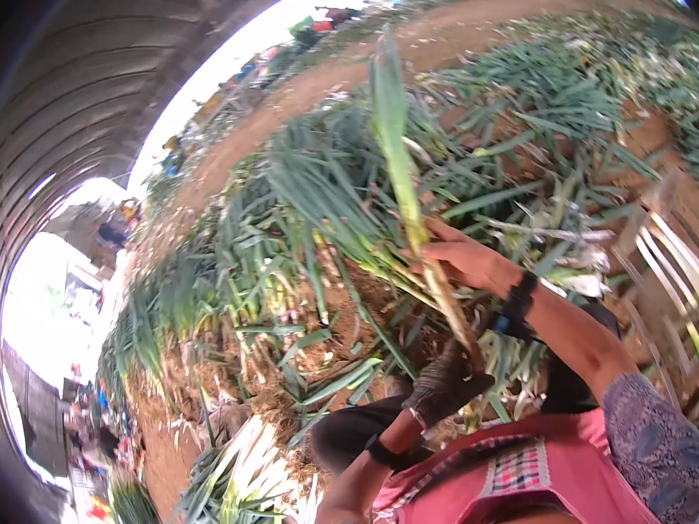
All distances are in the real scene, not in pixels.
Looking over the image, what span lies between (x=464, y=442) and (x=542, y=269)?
1.669ft

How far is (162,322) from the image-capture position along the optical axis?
56.43 inches

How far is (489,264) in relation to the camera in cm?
30.9

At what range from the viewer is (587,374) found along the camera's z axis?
0.206 m

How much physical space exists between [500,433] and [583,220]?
0.695 metres

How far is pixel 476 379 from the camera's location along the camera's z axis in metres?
0.310

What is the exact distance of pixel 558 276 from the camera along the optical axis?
1.869 feet

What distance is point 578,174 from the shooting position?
67.5 cm

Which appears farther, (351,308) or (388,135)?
(351,308)

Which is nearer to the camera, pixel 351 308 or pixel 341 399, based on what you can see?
pixel 341 399

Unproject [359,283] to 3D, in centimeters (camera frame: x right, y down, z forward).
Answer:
(3.8, 8.1, 99.9)

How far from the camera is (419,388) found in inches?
12.69

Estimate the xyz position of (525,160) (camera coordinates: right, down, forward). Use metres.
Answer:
(0.695, -0.422, 0.855)

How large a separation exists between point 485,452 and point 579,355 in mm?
217

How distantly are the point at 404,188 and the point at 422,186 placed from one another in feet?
1.858

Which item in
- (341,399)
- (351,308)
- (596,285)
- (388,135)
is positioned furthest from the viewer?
(351,308)

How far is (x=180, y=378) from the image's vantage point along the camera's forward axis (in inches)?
48.50

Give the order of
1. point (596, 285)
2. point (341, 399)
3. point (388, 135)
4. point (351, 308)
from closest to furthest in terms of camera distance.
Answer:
1. point (388, 135)
2. point (596, 285)
3. point (341, 399)
4. point (351, 308)

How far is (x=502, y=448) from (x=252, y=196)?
54.04 inches

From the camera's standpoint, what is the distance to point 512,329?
30.8 centimetres

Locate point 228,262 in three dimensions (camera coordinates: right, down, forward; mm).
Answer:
(-590, -3, 1216)

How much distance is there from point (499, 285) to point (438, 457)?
299 millimetres
